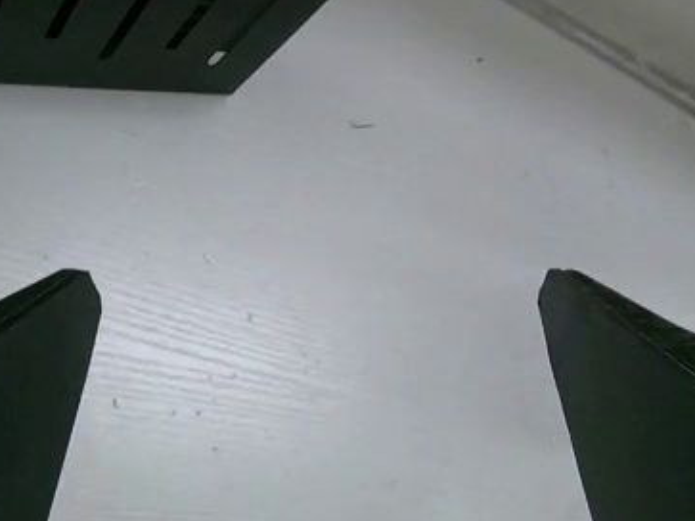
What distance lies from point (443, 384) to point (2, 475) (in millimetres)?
399

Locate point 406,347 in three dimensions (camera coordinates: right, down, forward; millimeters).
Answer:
(38, 55, 484)

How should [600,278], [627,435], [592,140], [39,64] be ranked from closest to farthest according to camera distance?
[627,435]
[39,64]
[600,278]
[592,140]

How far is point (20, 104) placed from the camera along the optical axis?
1.252 ft

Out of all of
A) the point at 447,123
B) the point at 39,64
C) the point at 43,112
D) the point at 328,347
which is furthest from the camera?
the point at 447,123

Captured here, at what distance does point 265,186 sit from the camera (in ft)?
1.499

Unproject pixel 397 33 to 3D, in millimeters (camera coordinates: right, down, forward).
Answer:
(39, -178, 575)

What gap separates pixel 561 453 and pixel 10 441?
480mm

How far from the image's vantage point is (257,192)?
453mm

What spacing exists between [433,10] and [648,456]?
1.852ft

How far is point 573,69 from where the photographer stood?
2.348 feet

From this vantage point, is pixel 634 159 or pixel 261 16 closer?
pixel 261 16

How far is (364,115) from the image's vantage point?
0.527 meters

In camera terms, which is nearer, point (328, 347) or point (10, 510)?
point (10, 510)

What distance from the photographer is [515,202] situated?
597 mm

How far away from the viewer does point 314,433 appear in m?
0.426

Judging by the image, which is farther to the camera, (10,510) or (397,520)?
(397,520)

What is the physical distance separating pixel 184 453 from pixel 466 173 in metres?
0.304

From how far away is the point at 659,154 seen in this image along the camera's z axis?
0.761 metres

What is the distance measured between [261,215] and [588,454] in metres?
0.342

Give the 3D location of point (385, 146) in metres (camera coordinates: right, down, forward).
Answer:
(0.027, -0.081, 0.529)

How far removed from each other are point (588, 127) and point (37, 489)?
0.654m

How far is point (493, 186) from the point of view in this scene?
1.917 feet
